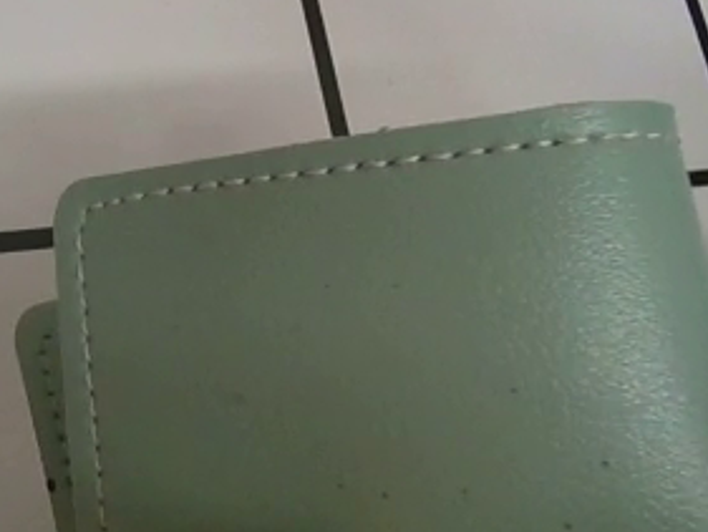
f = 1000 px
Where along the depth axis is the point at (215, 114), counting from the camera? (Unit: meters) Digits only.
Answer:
0.195
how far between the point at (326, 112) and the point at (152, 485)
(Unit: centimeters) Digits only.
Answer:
11.4
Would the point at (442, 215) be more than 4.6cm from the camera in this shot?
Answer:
Yes.
